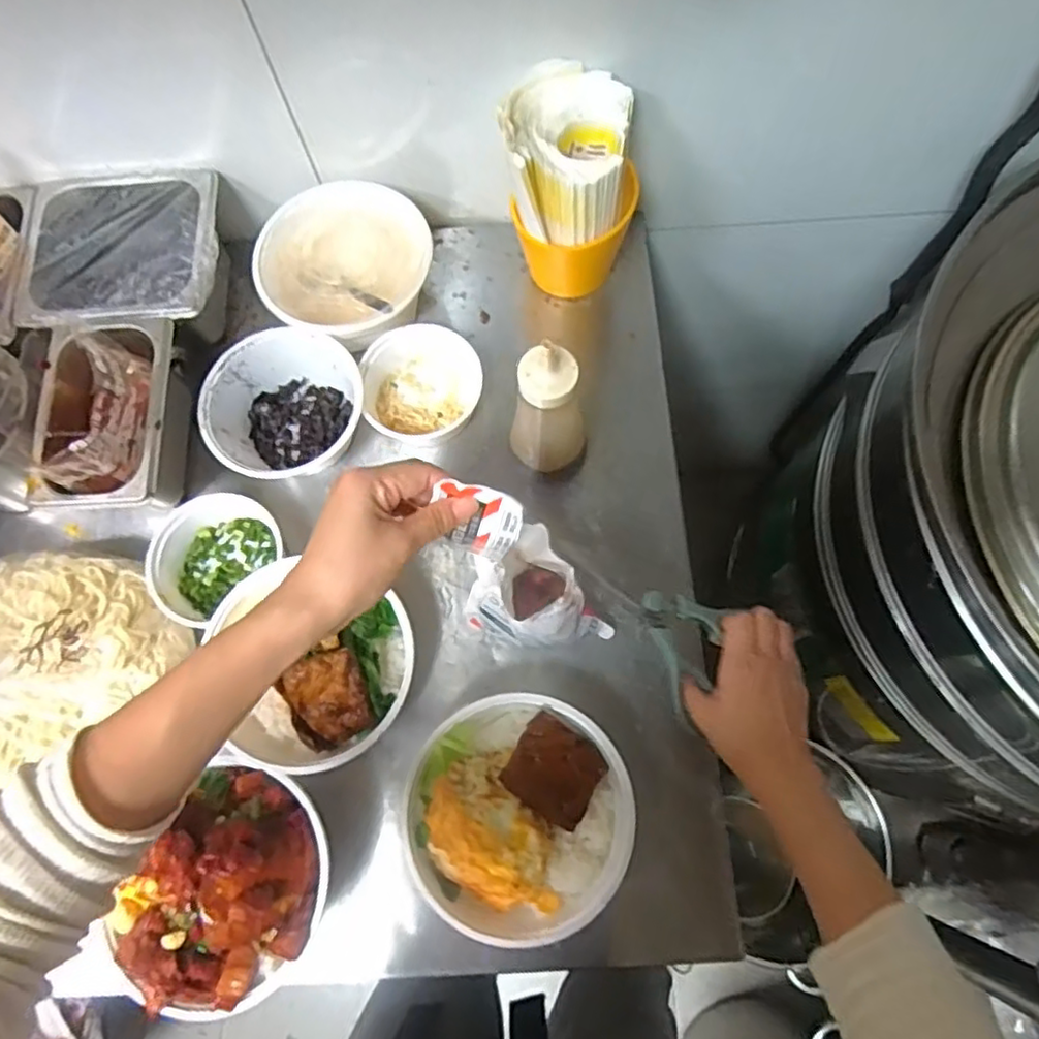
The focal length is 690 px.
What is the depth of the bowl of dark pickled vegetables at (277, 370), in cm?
64.2
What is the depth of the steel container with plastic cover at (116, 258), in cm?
66.0
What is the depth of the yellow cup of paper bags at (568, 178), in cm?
62.3
